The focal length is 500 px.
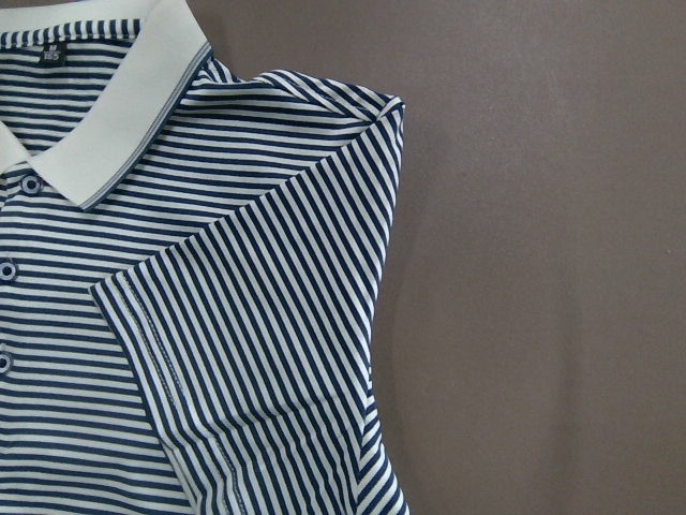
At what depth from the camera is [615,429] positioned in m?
0.239

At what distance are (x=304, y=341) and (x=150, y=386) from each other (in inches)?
3.29

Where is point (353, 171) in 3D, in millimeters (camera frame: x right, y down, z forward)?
(5, -44, 255)

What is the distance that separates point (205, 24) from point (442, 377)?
237 millimetres

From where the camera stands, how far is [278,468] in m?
0.245

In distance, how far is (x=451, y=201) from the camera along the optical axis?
0.853 feet

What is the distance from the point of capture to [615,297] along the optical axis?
24.6 centimetres

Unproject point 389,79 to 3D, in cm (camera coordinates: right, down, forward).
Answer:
(2.5, -9.6, 27.2)

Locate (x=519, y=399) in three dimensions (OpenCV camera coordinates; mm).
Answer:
(86, 71, 244)

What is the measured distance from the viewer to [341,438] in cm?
23.9

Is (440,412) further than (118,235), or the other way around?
(118,235)

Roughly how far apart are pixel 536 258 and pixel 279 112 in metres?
0.155

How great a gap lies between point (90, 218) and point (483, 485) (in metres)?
0.249

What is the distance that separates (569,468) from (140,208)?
257mm

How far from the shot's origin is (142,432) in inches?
10.06

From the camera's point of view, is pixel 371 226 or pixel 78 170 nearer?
pixel 371 226

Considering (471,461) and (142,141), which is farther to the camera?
(142,141)

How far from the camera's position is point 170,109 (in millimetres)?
270

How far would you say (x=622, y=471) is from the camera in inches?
9.30

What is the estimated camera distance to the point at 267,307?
257 mm

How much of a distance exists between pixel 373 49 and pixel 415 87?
3.2 centimetres
